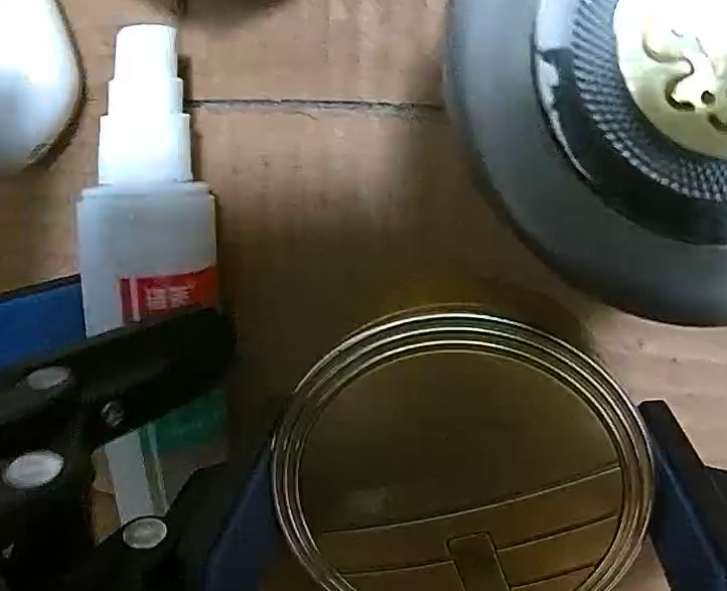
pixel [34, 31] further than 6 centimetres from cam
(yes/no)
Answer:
yes
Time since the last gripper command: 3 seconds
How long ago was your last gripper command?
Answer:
My last gripper command was 3 seconds ago.
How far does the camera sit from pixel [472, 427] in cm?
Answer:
About 9.2 centimetres.
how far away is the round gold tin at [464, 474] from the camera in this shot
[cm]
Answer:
Approximately 9.4 centimetres.
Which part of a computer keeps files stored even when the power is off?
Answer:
The hard drive or SSD
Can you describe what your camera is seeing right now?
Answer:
A round gold lid or tin is held between dark gripper fingers at the bottom of the view. Behind it, on a brown surface with a dark seam, lies a translucent bottle with a white cap and a red and green label. A dark round object with a gold-coloured center is at the upper right, and part of a white object shows at the upper left.
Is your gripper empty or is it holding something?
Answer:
It is holding a round gold object between its fingers.
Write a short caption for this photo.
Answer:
A robot gripper holds a round gold tin above a brown surface with a bottle and a dark round object nearby.
